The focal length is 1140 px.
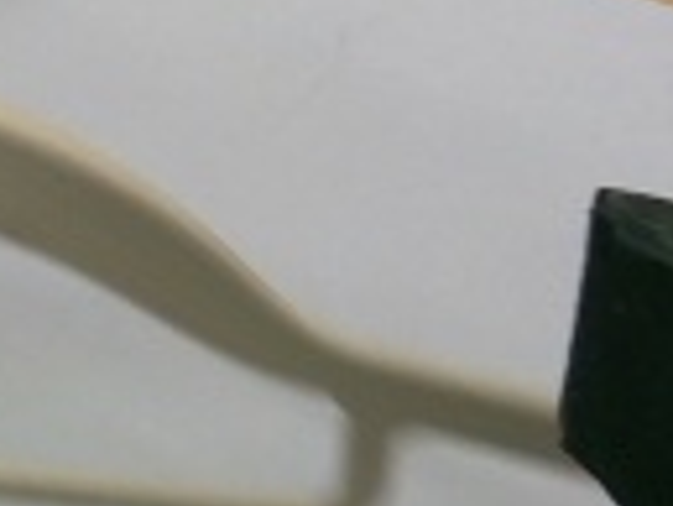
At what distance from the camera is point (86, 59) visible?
0.397 metres

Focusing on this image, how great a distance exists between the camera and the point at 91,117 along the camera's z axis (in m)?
0.373

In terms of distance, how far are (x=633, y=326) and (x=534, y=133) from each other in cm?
29.0

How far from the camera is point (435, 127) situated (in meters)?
0.382

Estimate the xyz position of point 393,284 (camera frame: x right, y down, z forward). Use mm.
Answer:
(14, 8, 327)

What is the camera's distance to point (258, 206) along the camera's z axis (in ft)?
1.135

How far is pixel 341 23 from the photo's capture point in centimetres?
42.8

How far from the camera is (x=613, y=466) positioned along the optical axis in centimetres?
10.4

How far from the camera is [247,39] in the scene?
41.6cm

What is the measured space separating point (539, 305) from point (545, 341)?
0.013 m

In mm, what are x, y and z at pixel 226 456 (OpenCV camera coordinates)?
(-27, 49, 276)

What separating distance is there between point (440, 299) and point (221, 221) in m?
0.067

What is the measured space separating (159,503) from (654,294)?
0.611 feet

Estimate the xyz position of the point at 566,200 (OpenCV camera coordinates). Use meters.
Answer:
(0.065, -0.016, 0.361)

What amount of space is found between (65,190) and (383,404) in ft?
0.170

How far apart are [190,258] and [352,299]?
17.6 centimetres

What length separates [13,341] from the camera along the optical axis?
0.296 metres

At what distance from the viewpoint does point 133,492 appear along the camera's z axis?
263 mm
